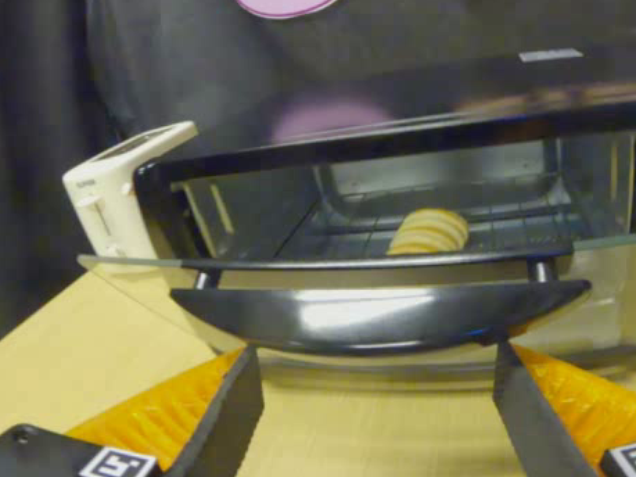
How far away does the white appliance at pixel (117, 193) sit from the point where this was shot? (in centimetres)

Roughly 51.1 centimetres.

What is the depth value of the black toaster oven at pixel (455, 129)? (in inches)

It's 7.4 inches away.

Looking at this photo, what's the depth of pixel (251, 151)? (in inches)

Estimated at 8.8 inches.

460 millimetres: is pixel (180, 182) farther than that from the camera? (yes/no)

No

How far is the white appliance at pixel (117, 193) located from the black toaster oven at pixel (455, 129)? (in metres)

Estimated: 0.445 metres.

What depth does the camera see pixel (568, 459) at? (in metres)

The camera is 0.075 metres from pixel (568, 459).

